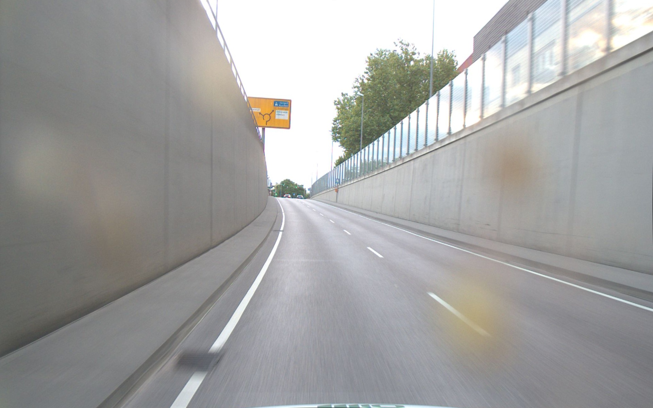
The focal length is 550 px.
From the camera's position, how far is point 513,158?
19207mm

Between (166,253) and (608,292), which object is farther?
(608,292)

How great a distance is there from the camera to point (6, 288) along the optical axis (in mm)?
4484

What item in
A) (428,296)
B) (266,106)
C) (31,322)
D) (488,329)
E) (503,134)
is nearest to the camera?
(31,322)

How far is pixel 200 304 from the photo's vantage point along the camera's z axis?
24.3 ft

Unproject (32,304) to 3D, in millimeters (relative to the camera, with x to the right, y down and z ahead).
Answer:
(-2672, 881, 4899)

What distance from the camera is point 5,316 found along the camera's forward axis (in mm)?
4455

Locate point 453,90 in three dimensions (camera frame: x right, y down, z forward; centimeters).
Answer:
(622, -540, 2821)

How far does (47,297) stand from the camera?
5254mm

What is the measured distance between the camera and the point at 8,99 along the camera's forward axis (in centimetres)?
453

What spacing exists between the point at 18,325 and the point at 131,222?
3.03m

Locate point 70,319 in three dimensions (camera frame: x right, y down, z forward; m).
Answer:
(-2.69, 1.16, 5.64)

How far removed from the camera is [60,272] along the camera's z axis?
17.9 feet

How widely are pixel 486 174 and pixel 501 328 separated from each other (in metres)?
15.4

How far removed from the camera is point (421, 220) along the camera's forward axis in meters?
31.5

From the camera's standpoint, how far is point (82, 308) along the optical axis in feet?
19.8

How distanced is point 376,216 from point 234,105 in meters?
24.8

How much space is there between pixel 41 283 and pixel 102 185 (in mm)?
1709

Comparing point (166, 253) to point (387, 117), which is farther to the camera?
point (387, 117)

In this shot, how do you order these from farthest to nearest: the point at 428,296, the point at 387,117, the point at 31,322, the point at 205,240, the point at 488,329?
the point at 387,117
the point at 205,240
the point at 428,296
the point at 488,329
the point at 31,322

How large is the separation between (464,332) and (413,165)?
28.9 m

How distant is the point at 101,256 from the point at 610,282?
9.15 m

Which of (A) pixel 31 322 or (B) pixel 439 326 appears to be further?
(B) pixel 439 326
